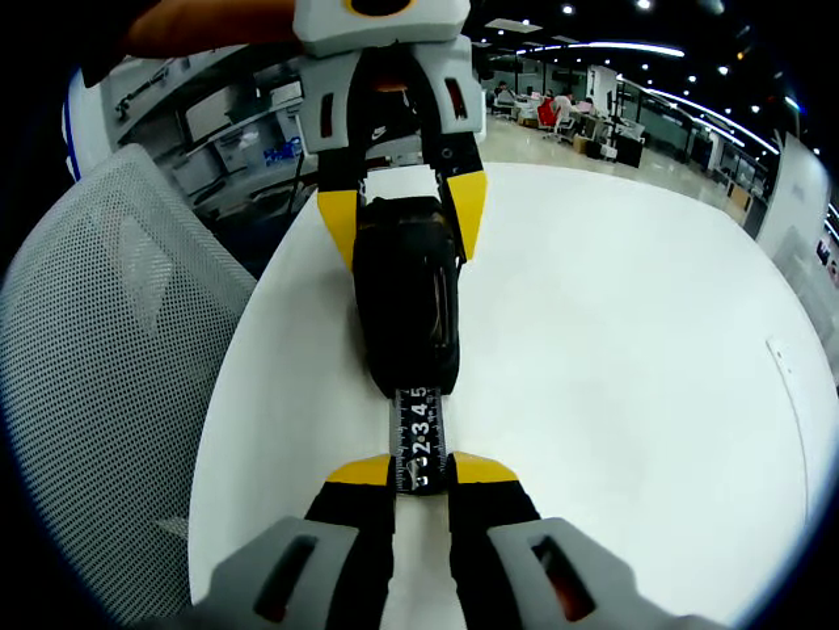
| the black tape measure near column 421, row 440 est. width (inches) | 0.8 |
